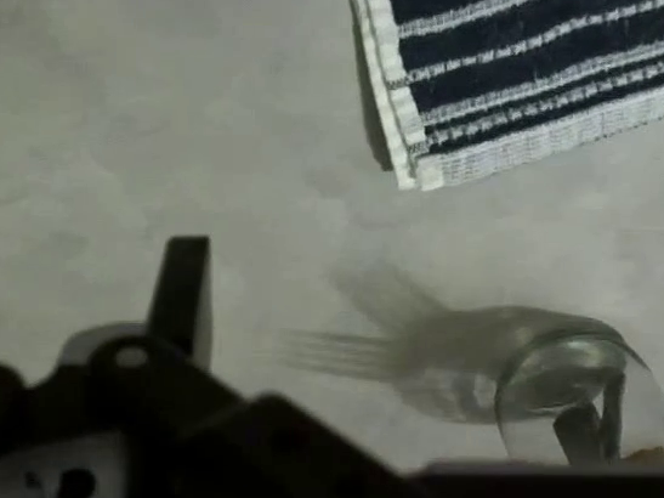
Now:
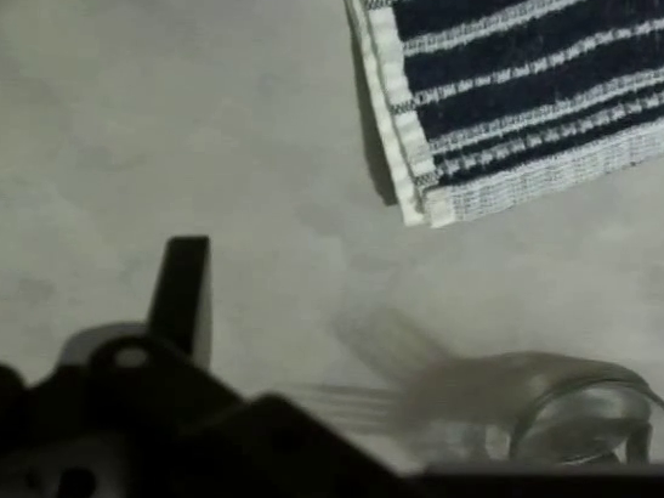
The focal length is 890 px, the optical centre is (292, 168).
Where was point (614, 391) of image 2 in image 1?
[592, 343]
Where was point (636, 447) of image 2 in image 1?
[612, 396]
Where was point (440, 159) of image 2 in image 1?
[430, 130]
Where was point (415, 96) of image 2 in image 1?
[409, 74]
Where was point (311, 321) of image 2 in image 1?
[315, 274]
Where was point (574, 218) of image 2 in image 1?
[553, 184]
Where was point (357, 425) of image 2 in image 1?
[356, 371]
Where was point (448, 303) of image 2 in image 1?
[439, 260]
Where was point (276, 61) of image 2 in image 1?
[285, 41]
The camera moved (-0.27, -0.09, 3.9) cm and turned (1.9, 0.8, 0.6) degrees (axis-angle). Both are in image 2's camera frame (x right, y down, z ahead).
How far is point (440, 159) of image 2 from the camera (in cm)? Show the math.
In image 1: (430, 130)
Lens distortion: small
With the camera's turn undone = (430, 130) rotated by (-1.9, -0.8, -0.6) degrees = (417, 158)
Disparity in x = 417 - 440 = -23 px
Pixels from centre = 417 - 292 = 125 px
Depth = (focal length × move right - pixels from centre × move ahead) / disparity = (890 × (-0.27) - 125 × 3.9) / (-23) = (-240.3 - 487.5) / (-23) = -727.8 / (-23) = 31.6 cm
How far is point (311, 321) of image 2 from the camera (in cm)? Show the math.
In image 1: (315, 274)
Lens distortion: small
With the camera's turn undone = (315, 274) rotated by (-1.9, -0.8, -0.6) degrees = (304, 304)
Disparity in y = 304 - 321 = -17 px
Pixels from centre = 304 - 168 = 136 px
Depth = (focal length × move down - pixels from centre × move ahead) / disparity = (890 × (-0.09) - 136 × 3.9) / (-17) = (-80.1 - 530.4) / (-17) = -610.5 / (-17) = 35.9 cm
